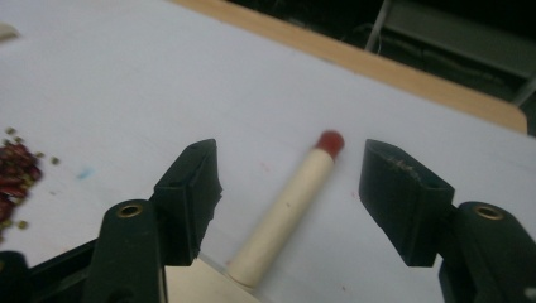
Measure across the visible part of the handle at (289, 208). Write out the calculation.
Physical span ≈ 2.2 cm
Edges: (275, 199), (301, 216)
Span in pixels = √((301 − 275)² + (216 − 199)²) = 31 px
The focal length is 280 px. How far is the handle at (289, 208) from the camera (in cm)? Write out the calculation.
Depth = focal length × physical span / span in pixels = 280 × 2.2 / 31 = 19.9 cm
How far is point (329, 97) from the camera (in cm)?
29.6
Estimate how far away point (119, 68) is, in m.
0.298
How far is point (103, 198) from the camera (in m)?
0.196
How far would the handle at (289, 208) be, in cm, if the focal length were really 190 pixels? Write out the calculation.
Depth = focal length × physical span / span in pixels = 190 × 2.2 / 31 = 13.5 cm
